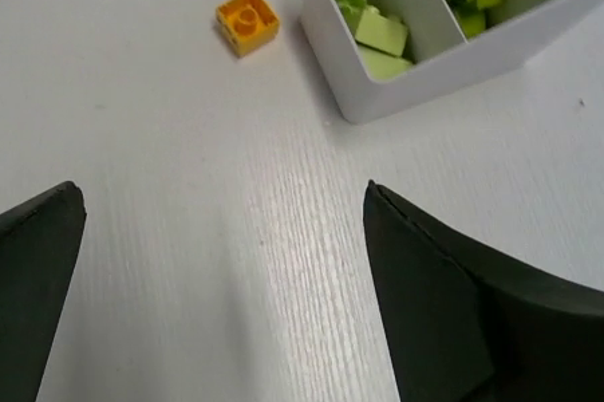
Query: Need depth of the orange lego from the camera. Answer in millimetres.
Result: roughly 350 millimetres
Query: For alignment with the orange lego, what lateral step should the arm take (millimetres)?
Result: right 8 millimetres
